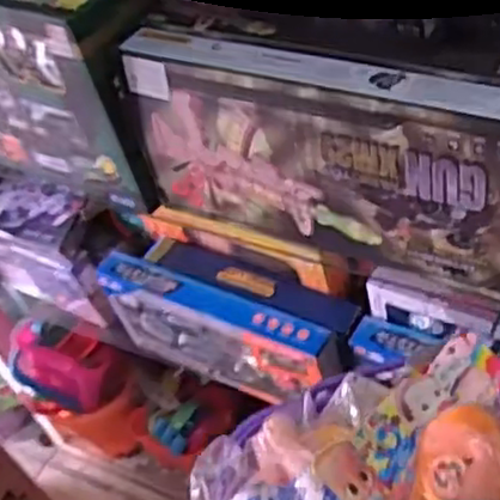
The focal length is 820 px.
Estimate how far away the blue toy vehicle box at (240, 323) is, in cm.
110.9
